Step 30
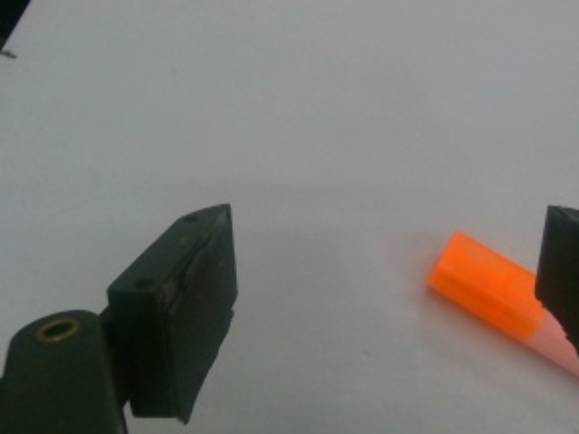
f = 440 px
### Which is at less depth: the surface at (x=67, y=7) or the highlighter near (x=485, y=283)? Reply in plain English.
The highlighter near (x=485, y=283), it seems.

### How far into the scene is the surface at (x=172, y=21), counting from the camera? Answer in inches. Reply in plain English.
10.1 in, roughly.

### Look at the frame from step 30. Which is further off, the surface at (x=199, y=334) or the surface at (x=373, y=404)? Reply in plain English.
Probably the surface at (x=373, y=404).

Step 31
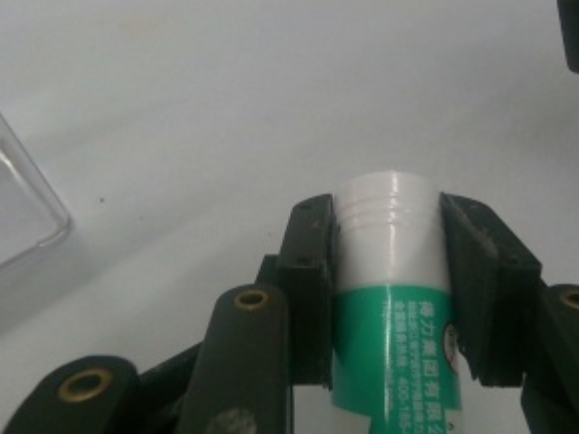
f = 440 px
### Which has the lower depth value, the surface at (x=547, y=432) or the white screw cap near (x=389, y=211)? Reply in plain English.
The surface at (x=547, y=432) is nearer the lens.

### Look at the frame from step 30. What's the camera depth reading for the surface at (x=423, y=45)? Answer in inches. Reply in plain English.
Roughly 10.3 in.

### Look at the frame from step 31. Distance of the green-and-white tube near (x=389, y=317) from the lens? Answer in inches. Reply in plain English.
I'd say 3.2 in.

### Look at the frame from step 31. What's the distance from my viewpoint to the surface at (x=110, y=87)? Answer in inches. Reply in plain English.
Approximately 8.3 in.

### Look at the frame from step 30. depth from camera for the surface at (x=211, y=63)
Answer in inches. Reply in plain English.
Around 9.3 in.

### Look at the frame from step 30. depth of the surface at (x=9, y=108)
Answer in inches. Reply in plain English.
Estimated at 8.1 in.

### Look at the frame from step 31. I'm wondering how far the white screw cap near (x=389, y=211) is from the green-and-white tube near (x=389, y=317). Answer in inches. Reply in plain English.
It comes to 0.9 in.

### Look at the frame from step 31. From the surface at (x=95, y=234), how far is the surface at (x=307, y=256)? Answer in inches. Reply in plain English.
Best guess: 4.3 in.

